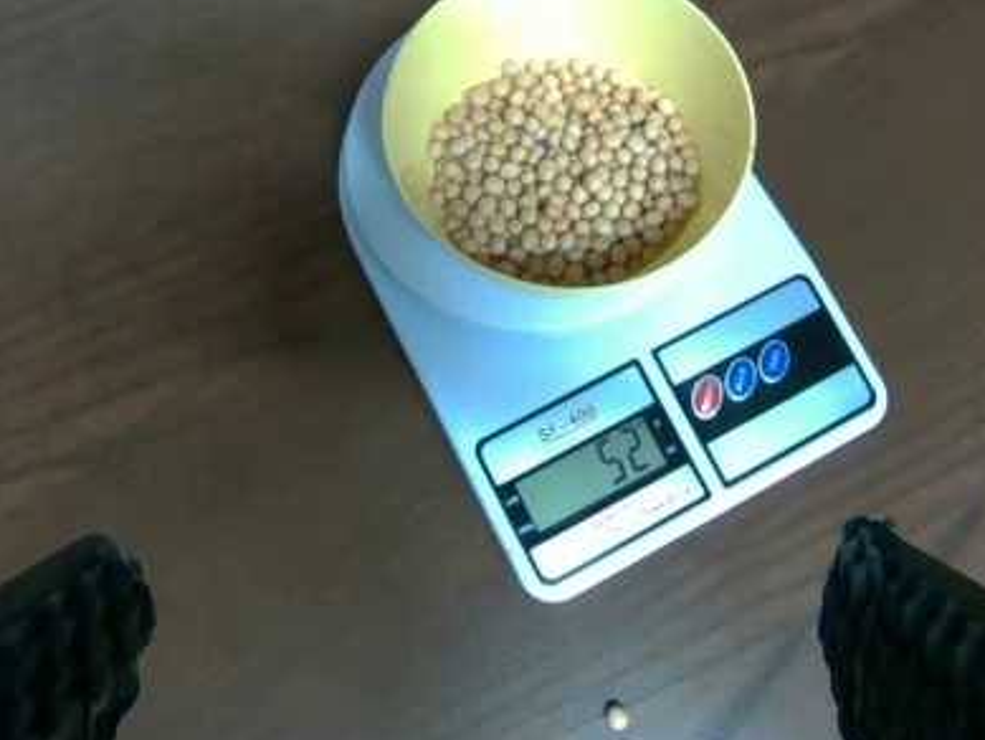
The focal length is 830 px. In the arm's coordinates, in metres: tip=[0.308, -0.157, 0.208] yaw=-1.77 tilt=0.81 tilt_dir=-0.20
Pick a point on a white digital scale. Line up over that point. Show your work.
White digital scale: at (629, 409)
Going straight down, the gripper lands at: (481, 593)
Gap right in the image ≈ 0.052 m
Gap up in the image ≈ 0.062 m
Image right, in the arm's axes = (cos(yaw), sin(yaw)) = (cos(-1.77), sin(-1.77)) = (-0.198, -0.980)
Image up, in the arm's axes = (-sin(yaw), cos(yaw)) = (0.980, -0.198)
Move = gap right · image right + gap up · image up = 0.052 · (-0.198, -0.980) + 0.062 · (0.980, -0.198) = (0.050, -0.063) m
Target = tip + move = (0.308, -0.157) + (0.050, -0.063) = (0.358, -0.220) m
Length of the move = √(0.050² + (-0.063)²) = 0.080 m
Lined up before moving (within 0.02 m)? 0.080 ≥ 0.02, so no
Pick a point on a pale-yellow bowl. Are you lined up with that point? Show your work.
Pale-yellow bowl: at (550, 8)
Going straight down, the gripper lands at: (481, 593)
Gap right in the image ≈ 0.022 m
Gap up in the image ≈ 0.195 m
Image right, in the arm's axes = (cos(yaw), sin(yaw)) = (cos(-1.77), sin(-1.77)) = (-0.198, -0.980)
Image up, in the arm's axes = (-sin(yaw), cos(yaw)) = (0.980, -0.198)
Move = gap right · image right + gap up · image up = 0.022 · (-0.198, -0.980) + 0.195 · (0.980, -0.198) = (0.187, -0.060) m
Target = tip + move = (0.308, -0.157) + (0.187, -0.060) = (0.495, -0.217) m
Length of the move = √(0.187² + (-0.060)²) = 0.196 m
Lined up (within 0.02 m)? 0.196 ≥ 0.02, so no
